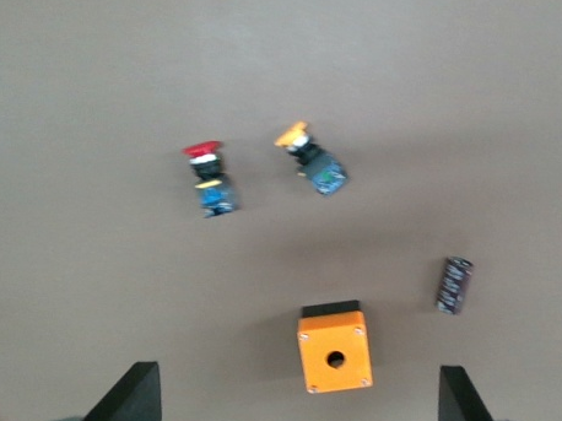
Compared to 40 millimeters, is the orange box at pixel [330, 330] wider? Yes.
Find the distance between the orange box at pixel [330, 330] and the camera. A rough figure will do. 521 millimeters.
